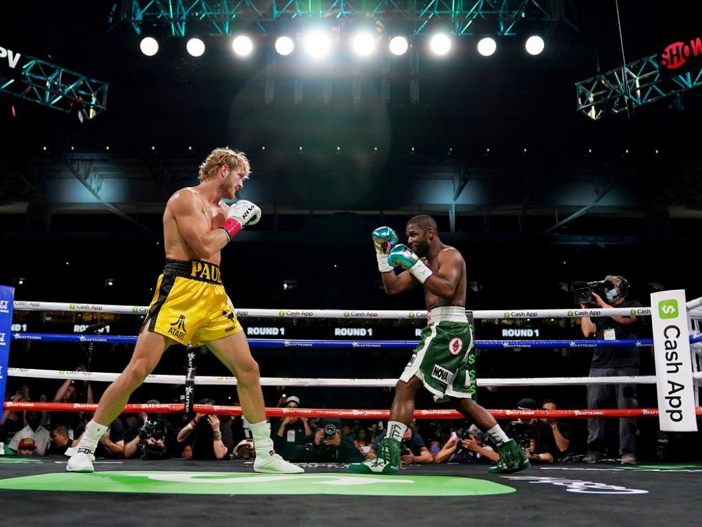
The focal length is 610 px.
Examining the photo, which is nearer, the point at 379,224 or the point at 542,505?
the point at 542,505

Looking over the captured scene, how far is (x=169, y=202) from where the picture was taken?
2926mm

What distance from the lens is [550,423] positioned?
526 cm

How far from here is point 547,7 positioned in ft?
27.9

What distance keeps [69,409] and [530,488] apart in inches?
129

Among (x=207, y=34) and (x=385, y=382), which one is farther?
(x=207, y=34)

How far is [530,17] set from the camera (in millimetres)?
8447

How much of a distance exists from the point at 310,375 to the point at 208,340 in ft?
37.2

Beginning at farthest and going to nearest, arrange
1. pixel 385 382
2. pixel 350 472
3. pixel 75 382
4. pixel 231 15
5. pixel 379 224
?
pixel 379 224 → pixel 75 382 → pixel 231 15 → pixel 385 382 → pixel 350 472

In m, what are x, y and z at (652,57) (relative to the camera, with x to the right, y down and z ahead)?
(4.14, -2.83, 8.50)

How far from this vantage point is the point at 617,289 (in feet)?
15.9

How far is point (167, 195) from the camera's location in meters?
14.0

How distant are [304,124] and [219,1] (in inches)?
166

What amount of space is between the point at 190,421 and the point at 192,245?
2.24 meters

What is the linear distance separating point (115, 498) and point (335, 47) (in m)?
8.08

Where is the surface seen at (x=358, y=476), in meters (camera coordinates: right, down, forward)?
(0.03, 0.97, 2.76)

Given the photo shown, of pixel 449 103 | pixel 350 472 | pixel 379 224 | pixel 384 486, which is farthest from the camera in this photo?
pixel 379 224

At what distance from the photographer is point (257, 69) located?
34.1ft

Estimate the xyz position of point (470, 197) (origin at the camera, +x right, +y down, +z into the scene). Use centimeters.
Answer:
(284, -157, 1465)

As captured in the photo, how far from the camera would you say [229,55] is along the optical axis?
32.0 ft

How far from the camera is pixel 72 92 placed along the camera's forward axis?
922 centimetres

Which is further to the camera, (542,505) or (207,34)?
(207,34)

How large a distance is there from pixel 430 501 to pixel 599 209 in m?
14.5
